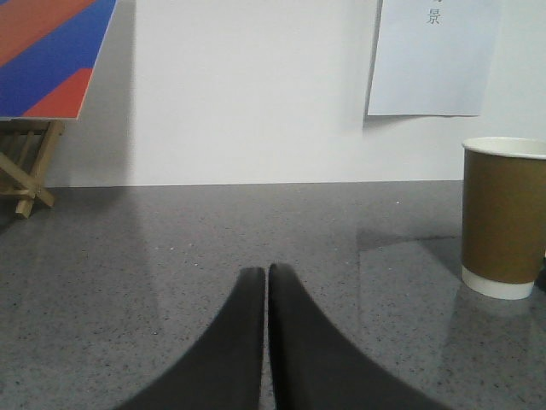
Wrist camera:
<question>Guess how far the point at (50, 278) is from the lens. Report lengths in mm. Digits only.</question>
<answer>382</answer>
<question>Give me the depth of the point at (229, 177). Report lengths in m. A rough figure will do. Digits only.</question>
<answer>0.72</answer>
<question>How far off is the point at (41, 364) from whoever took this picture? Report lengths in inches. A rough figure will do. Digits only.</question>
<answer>11</answer>
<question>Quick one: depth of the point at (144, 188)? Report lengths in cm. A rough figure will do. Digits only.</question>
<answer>69</answer>
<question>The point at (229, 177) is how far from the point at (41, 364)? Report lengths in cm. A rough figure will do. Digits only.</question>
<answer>48</answer>
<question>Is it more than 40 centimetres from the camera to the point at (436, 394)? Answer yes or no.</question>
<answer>no</answer>
